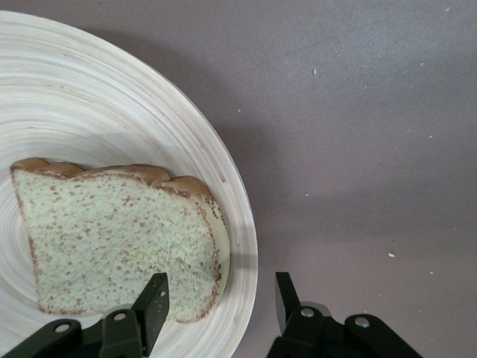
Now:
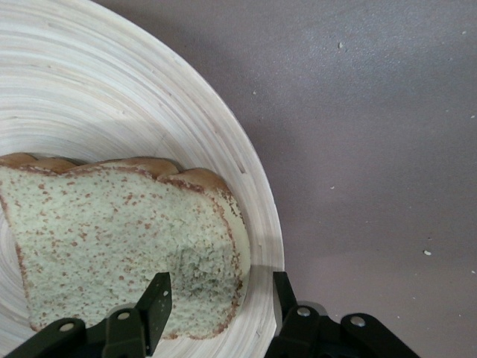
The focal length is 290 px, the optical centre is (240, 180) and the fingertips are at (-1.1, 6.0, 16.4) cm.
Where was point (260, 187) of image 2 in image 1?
[238, 194]
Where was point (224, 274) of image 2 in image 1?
[206, 267]
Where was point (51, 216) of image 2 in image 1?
[60, 213]
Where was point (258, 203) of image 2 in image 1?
[236, 207]
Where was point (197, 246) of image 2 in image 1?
[183, 243]
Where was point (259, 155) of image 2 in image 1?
[239, 167]
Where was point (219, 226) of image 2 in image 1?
[202, 226]
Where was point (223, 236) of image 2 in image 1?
[205, 234]
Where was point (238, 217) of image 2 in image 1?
[219, 219]
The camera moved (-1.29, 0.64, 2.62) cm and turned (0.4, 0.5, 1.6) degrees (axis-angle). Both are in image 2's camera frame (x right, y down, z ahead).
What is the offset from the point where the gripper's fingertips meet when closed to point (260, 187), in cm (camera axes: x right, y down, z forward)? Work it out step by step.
Same point in image 1: (238, 194)
Lens distortion: small
Corrected for the turn = (238, 194) rotated by (-0.4, -0.5, -1.6) degrees = (236, 196)
Disparity in x = 236 - 260 = -24 px
Pixels from centre = 236 - 240 = -4 px
Depth = (focal length × move right - pixels from centre × move ahead) / disparity = (290 × (-1.29) - (-4) × 2.62) / (-24) = (-374.1 - (-10.48)) / (-24) = -363.62 / (-24) = 15.2 cm
Right of the camera = (x - centre x) × depth / focal length = (260 - 240) × 15.2 / 290 = 1.0 cm
Down from the camera = (y - centre y) × depth / focal length = (187 - 180) × 15.2 / 290 = 0.4 cm
Offset = (right, down, depth) - fingertips = (1.0, 0.4, 15.2) - (-1.1, 6.0, 16.4) = (2.1, -5.6, -1.2) cm
Is that point where the fingertips would close? no
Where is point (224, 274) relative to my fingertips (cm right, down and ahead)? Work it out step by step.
Same point in image 1: (206, 267)
Lens distortion: small
Corrected for the turn = (206, 267) rotated by (-0.4, -0.5, -1.6) degrees = (206, 270)
Disparity in x = 206 - 224 = -18 px
Pixels from centre = 206 - 240 = -34 px
Depth = (focal length × move right - pixels from centre × move ahead) / disparity = (290 × (-1.29) - (-34) × 2.62) / (-18) = (-374.1 - (-89.08)) / (-18) = -285.02 / (-18) = 15.8 cm
Right of the camera = (x - centre x) × depth / focal length = (224 - 240) × 15.8 / 290 = -0.9 cm
Down from the camera = (y - centre y) × depth / focal length = (274 - 180) × 15.8 / 290 = 5.1 cm
Offset = (right, down, depth) - fingertips = (-0.9, 5.1, 15.8) - (-1.1, 6.0, 16.4) = (0.2, -0.9, -0.6) cm
Is that point where the fingertips would close? yes
